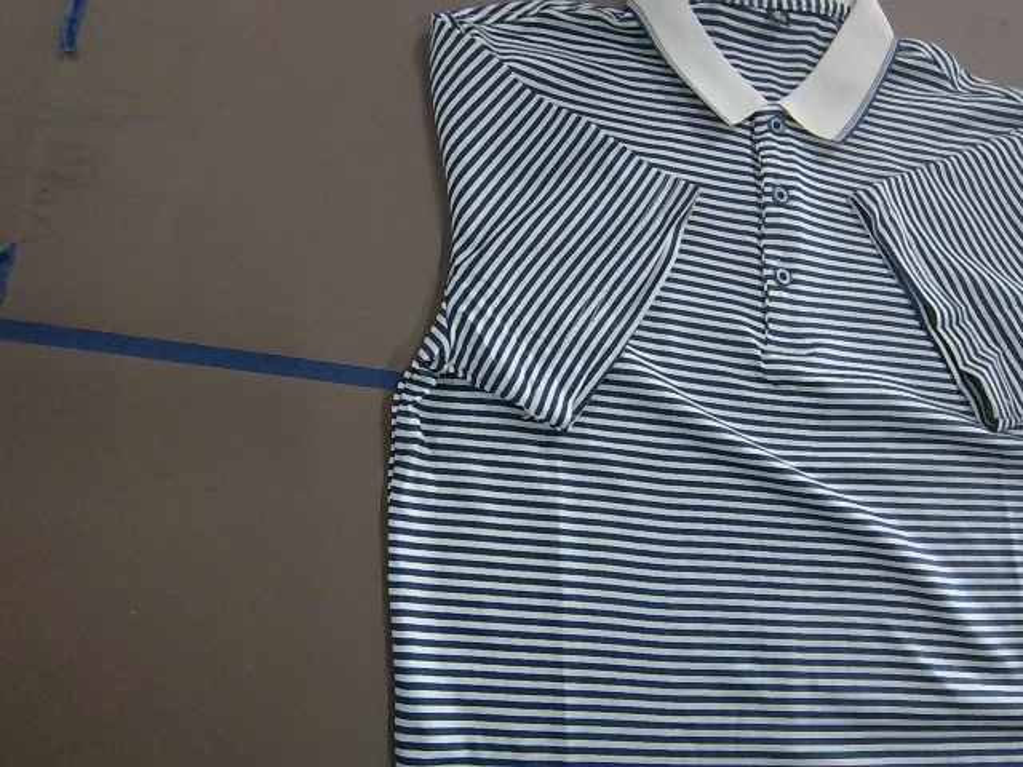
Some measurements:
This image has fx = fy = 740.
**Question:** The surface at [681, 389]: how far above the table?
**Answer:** 0 millimeters.

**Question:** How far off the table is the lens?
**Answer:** 364 millimeters.

